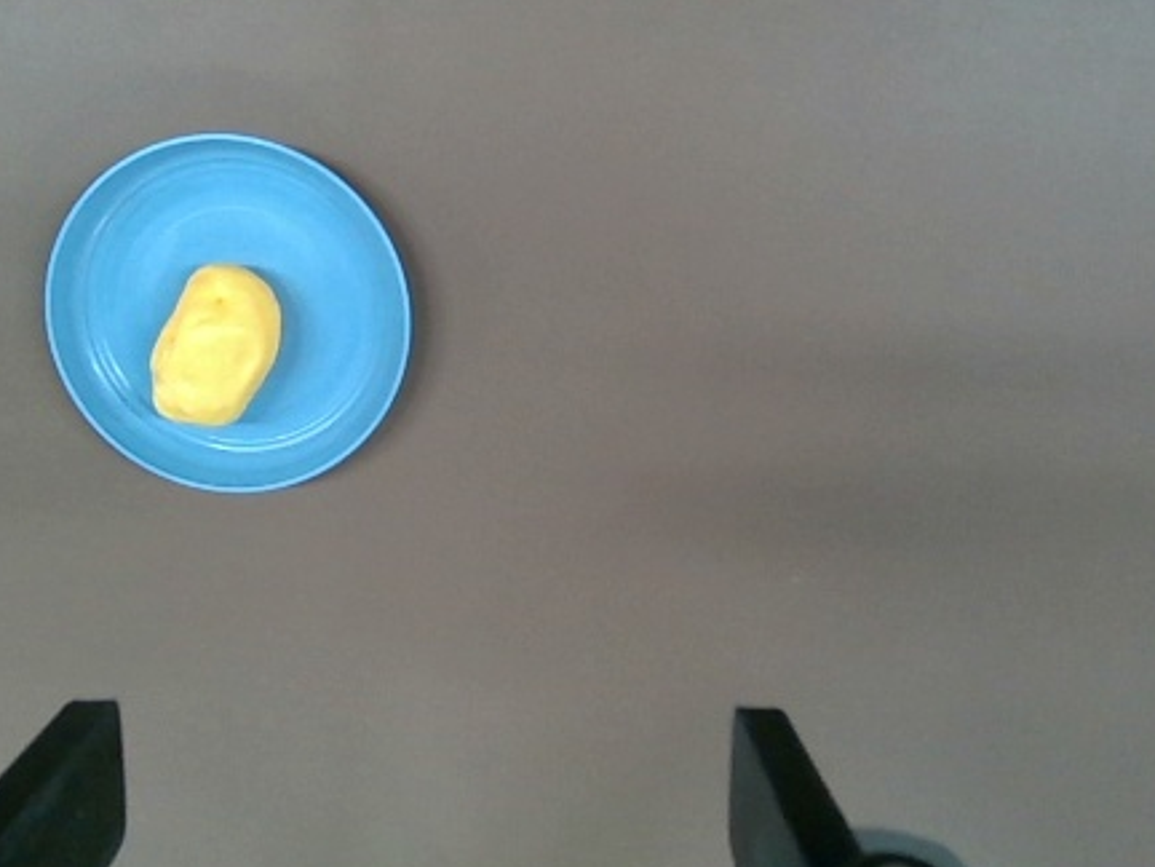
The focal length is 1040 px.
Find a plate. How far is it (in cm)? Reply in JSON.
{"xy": [188, 202], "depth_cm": 56.7}
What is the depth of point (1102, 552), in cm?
62.0
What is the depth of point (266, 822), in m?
0.67
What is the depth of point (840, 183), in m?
0.57
